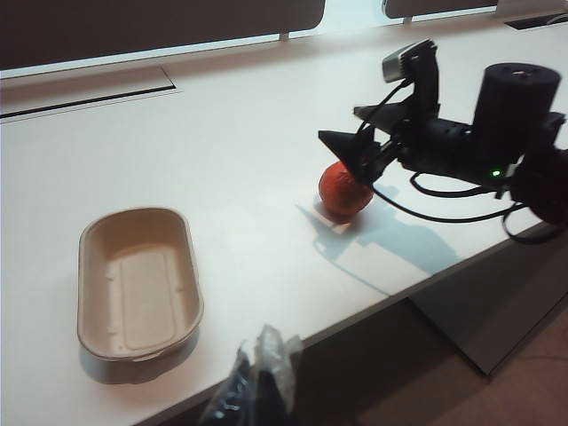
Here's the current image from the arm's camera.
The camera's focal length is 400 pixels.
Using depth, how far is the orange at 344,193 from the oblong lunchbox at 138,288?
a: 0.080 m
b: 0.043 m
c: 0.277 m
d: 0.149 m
c: 0.277 m
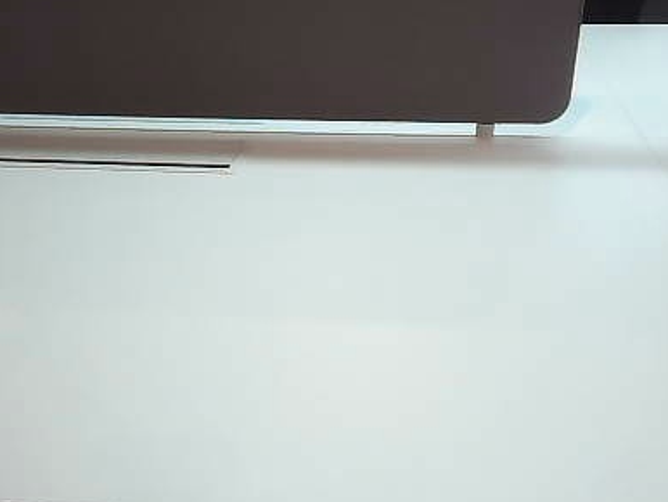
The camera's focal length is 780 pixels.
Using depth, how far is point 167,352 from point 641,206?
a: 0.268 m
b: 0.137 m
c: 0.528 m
c: 0.528 m
